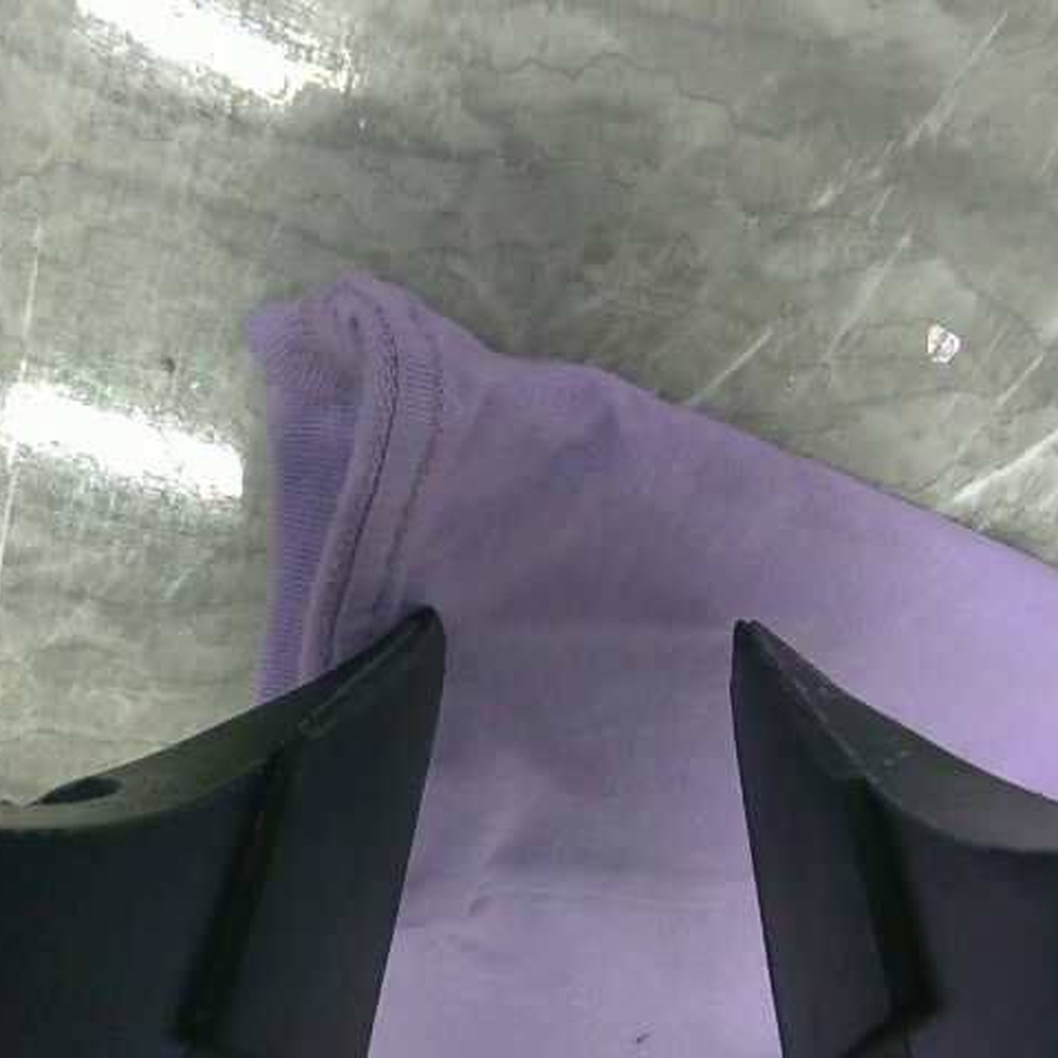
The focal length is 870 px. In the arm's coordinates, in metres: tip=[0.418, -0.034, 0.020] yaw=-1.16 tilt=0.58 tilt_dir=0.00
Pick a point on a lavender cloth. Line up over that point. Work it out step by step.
Lavender cloth: pixel (587, 530)
Where the gripper would land: (573, 618)
Gap right in the image ≈ 0.002 m
Gap up in the image ≈ 0.018 m
Image right, in the arm's axes = (cos(yaw), sin(yaw)) = (cos(-1.16), sin(-1.16)) = (0.399, -0.917)
Image up, in the arm's axes = (-sin(yaw), cos(yaw)) = (0.917, 0.399)
Move = gap right · image right + gap up · image up = 0.002 · (0.399, -0.917) + 0.018 · (0.917, 0.399) = (0.017, 0.005) m
New position = tip + move = (0.418, -0.034) + (0.017, 0.005) = (0.435, -0.029) m
Length of the move = √(0.017² + 0.005²) = 0.018 m
Lined up already (within 0.02 m)? 0.018 < 0.02, so yes
